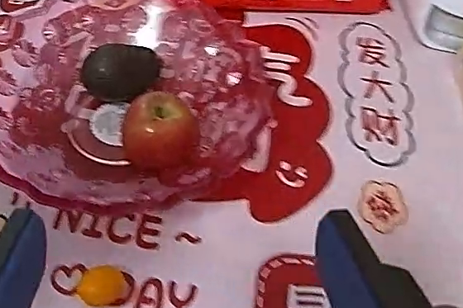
(1) Based on real dimensions, which is larger, the apple or the bowl @ (14, 111)?
Solution: the bowl
(2) What displacement of the apple @ (160, 130), in camera-frame left/right, up/down and forward/back, would make it coincide with the bowl @ (14, 111)?
Solution: 137 mm to the left / 12 mm up / 40 mm forward
